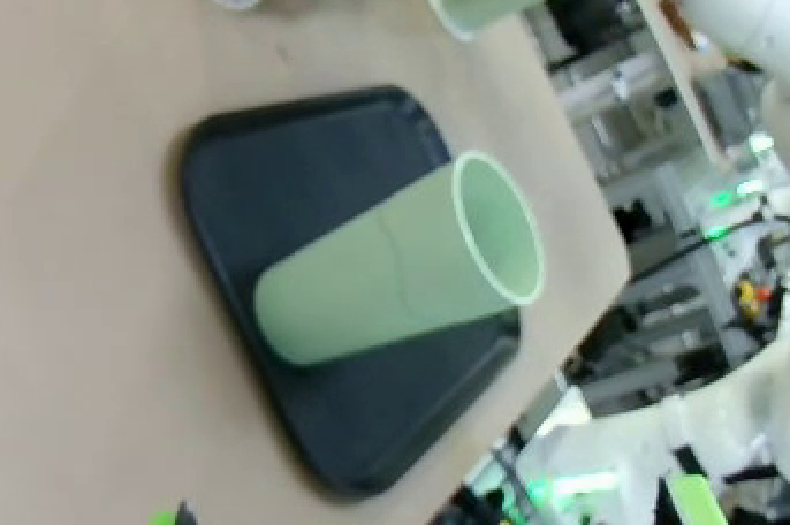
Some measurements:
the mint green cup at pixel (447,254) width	71 mm
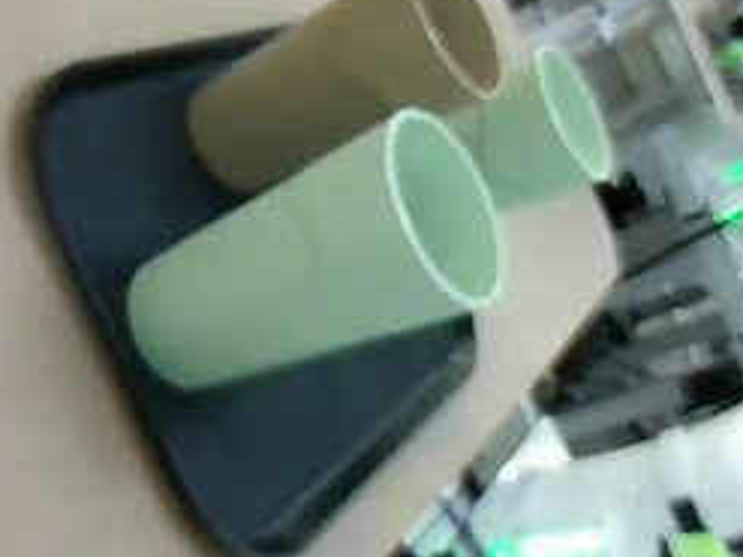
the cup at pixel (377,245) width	71 mm
